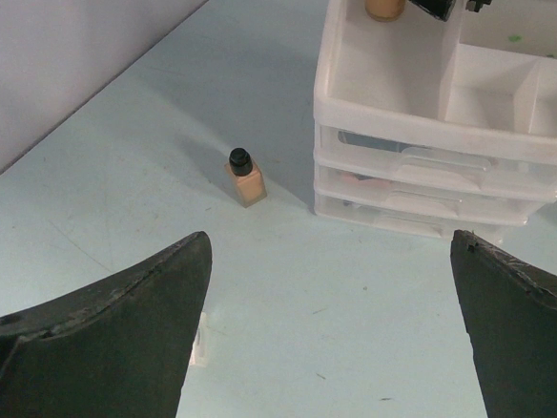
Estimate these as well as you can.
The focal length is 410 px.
If you kept only the pixel columns with index below width / 2, would the white organizer @ (x=474, y=105) still be visible? Answer: No
If the gripper and the beige bottle @ (x=241, y=167) were listed in the camera's left-to-right order, would the beige bottle @ (x=241, y=167) come last? Answer: No
